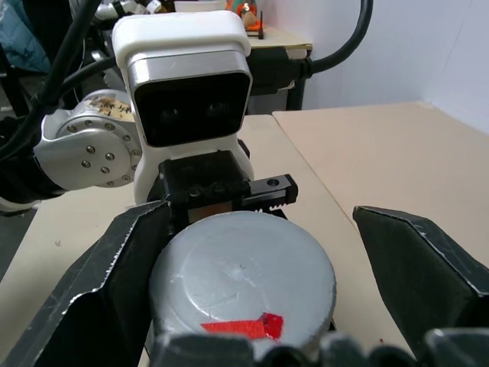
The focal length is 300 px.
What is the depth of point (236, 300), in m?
0.07
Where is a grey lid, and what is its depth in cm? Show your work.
Location: (238, 265)
Edge pixels: (157, 260), (334, 303)
Size in pixels = √((334 - 157)² + (303 - 260)²) = 182 px
Real size ≈ 4.6 cm
Depth = focal length × real size / size in pixels = 300 × 4.6 / 182 = 7.6 cm
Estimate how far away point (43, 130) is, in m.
0.18
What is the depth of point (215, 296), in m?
0.07
